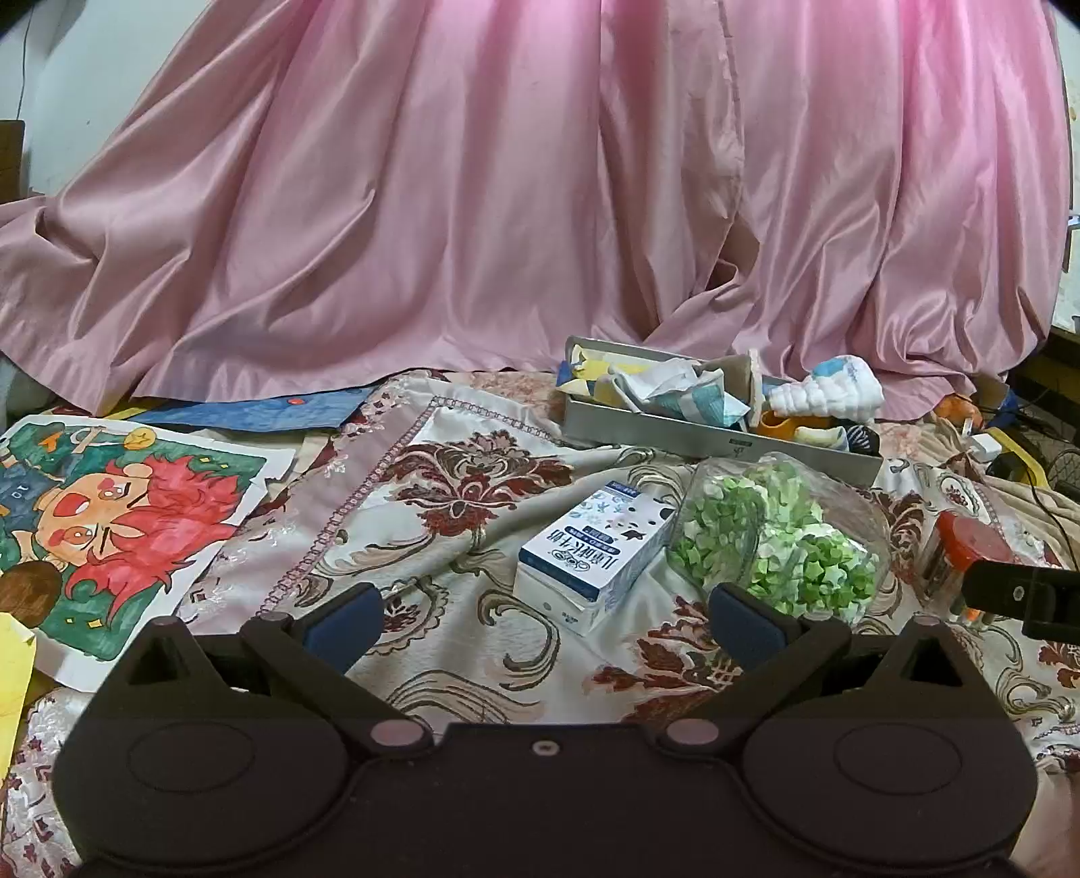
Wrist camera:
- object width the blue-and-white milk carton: 2.3 inches
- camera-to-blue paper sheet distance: 16.6 inches
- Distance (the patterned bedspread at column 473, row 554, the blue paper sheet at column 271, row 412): 10.7 inches
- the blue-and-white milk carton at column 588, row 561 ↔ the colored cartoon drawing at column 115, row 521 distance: 12.4 inches
